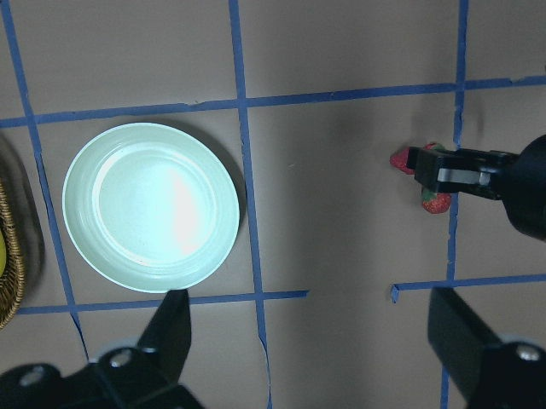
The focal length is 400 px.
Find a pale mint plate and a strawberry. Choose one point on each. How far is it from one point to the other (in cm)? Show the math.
Pale mint plate: at (150, 204), depth ~ 46.2 cm
Strawberry: at (437, 204), depth ~ 44.0 cm
Offset across the image ~ 32.2 cm
Depth offset = 46.2 - 44.0 = 2.2 cm
Distance = sqrt(offset across the image**2 + depth offset**2) = sqrt(32.2**2 + 2.2**2) = 32.3 cm
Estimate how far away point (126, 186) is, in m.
0.46
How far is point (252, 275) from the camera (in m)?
0.49
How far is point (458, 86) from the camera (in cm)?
43.2
